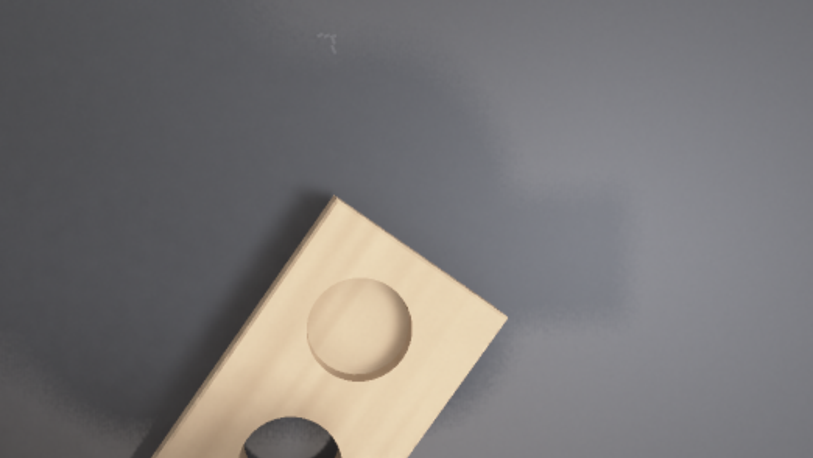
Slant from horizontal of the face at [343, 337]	0 deg
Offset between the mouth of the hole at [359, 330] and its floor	0.4 cm
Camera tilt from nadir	11 deg
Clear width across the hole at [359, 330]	1.8 cm
